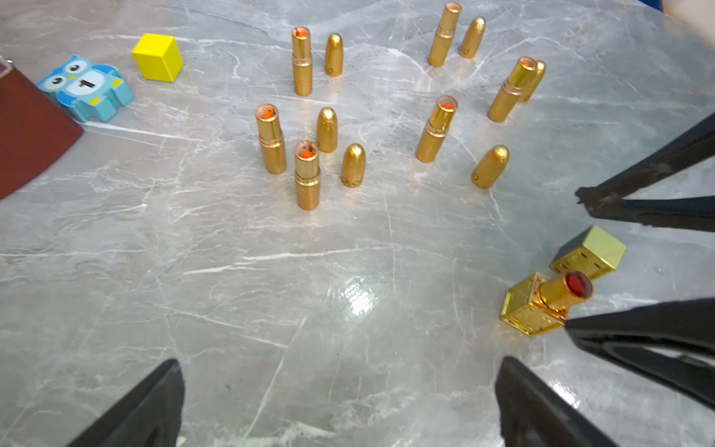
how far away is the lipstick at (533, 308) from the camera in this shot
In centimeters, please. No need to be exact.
21 cm.
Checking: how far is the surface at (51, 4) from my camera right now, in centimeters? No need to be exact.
34 cm.
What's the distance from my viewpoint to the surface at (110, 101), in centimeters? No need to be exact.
27 cm.
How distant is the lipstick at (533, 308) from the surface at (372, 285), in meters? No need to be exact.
0.10 m.
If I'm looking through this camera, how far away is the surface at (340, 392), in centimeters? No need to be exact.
21 cm.
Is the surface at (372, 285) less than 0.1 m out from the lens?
No.
